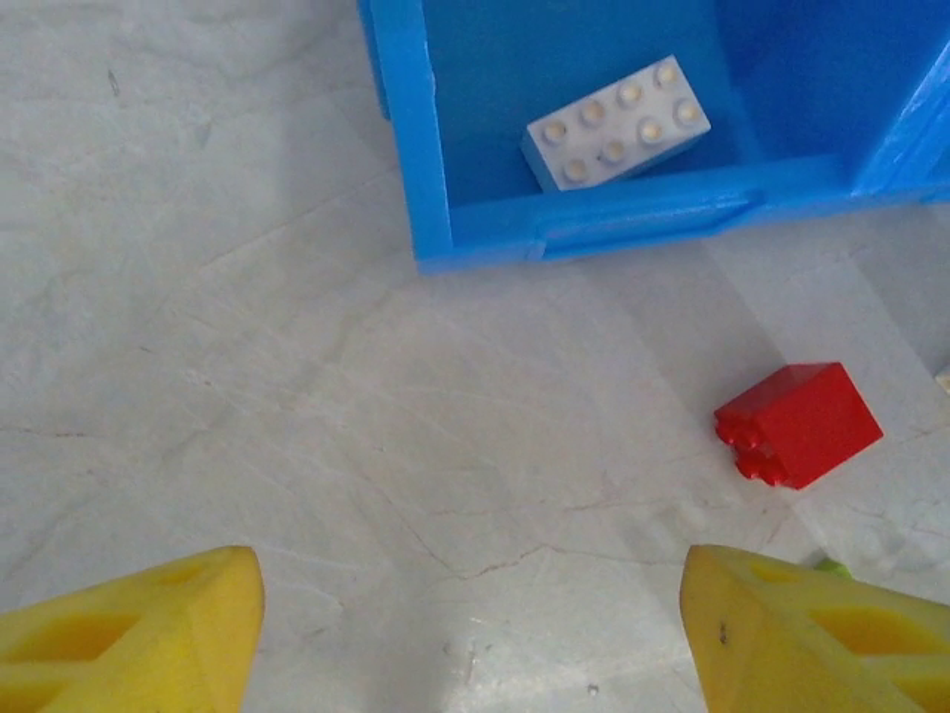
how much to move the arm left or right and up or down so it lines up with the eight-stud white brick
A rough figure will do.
56 mm to the right, 56 mm up.
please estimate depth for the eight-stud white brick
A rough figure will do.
~216 mm.
